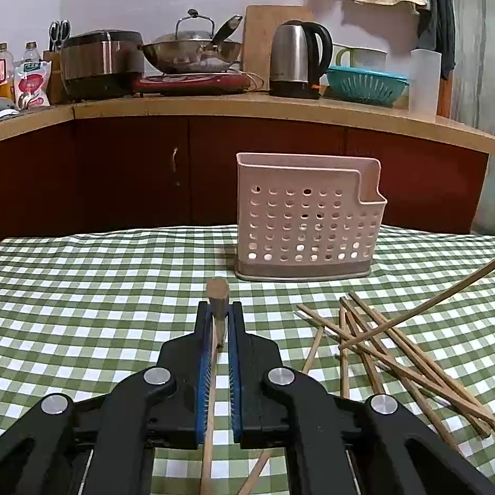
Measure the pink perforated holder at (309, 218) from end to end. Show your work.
Actual span ≈ 15.9 cm
Edges: (309, 281), (312, 154)
Span in pixels = sqrt((312 - 309)^2 + (281 - 154)^2) = 127 px
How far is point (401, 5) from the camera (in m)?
0.876
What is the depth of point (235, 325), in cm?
10.4
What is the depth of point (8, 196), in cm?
65.4
